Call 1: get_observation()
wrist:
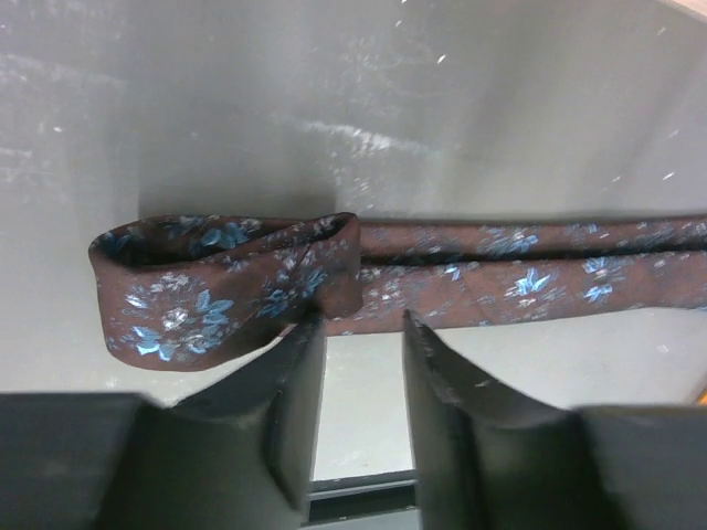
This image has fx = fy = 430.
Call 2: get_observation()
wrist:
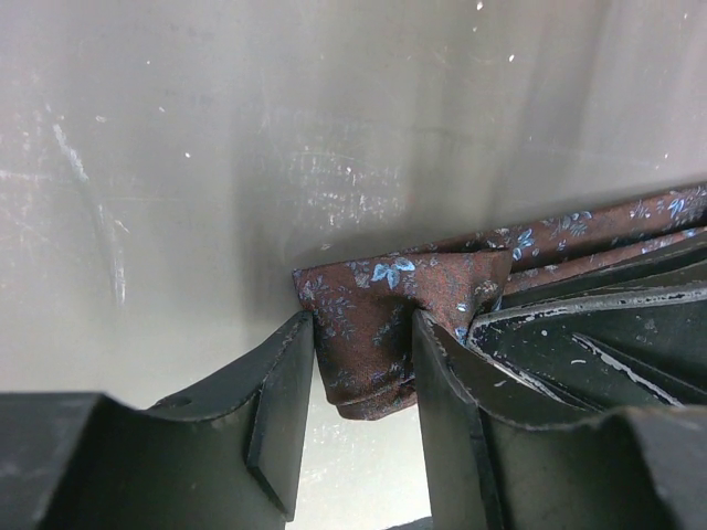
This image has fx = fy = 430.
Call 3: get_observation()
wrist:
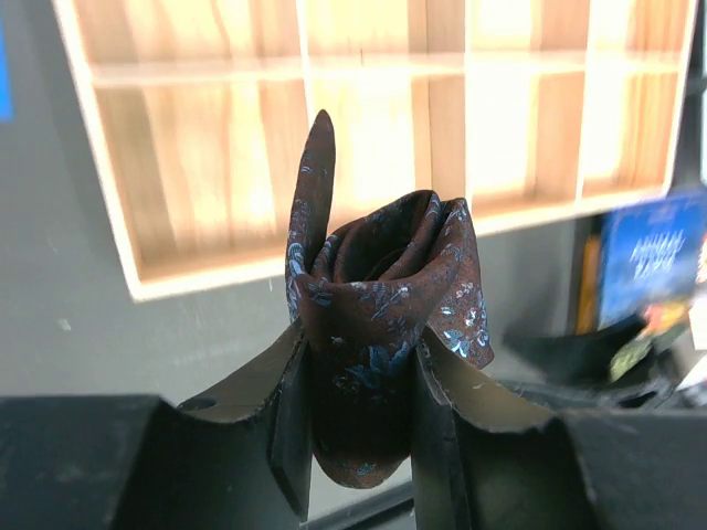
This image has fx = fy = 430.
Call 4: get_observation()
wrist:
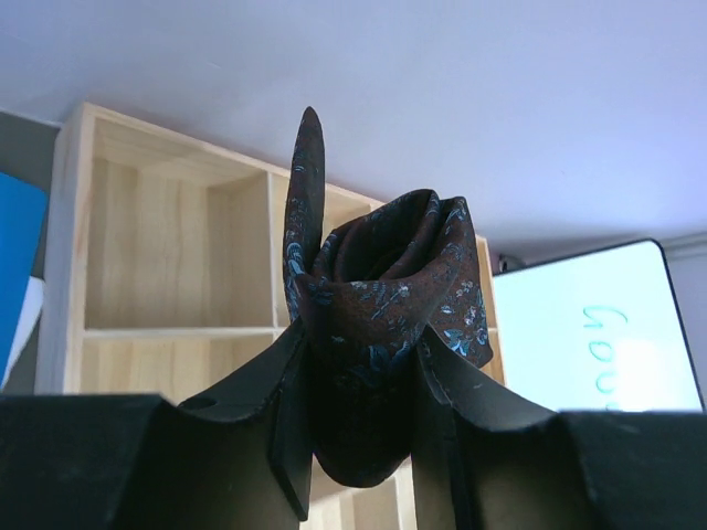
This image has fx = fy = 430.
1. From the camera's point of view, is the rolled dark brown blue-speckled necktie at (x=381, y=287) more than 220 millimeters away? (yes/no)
no
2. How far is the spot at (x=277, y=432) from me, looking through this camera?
71 millimeters
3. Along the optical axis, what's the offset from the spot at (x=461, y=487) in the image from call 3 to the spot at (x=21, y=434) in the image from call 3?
-28 millimeters
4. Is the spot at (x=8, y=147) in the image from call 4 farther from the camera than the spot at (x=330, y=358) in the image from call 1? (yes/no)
yes
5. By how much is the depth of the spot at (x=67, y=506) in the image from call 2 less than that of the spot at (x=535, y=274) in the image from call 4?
529 millimeters
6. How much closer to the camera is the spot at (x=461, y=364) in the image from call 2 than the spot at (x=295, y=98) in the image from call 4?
142 millimeters
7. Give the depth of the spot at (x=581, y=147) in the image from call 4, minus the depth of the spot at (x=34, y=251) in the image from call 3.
67 millimeters
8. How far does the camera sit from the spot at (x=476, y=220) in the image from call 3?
324 millimeters
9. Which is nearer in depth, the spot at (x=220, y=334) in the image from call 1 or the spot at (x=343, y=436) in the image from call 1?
the spot at (x=220, y=334) in the image from call 1
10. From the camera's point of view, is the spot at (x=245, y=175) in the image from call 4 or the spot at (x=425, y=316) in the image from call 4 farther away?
the spot at (x=245, y=175) in the image from call 4
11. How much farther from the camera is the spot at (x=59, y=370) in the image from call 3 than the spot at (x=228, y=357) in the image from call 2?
127 millimeters
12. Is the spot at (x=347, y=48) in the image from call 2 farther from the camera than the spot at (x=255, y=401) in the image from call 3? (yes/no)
yes
